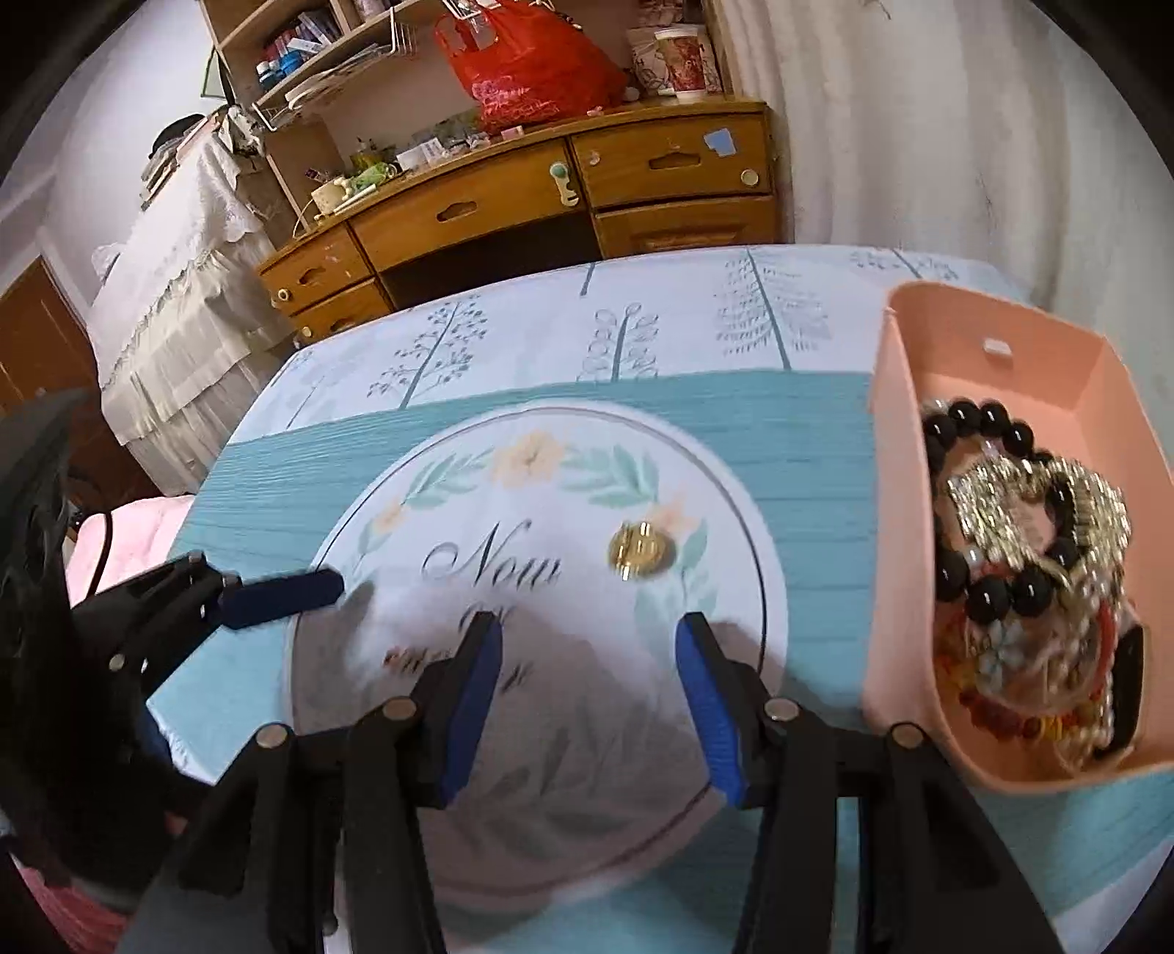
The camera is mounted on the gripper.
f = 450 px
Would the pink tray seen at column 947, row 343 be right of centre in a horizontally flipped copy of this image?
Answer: no
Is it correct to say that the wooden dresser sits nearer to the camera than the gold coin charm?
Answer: no
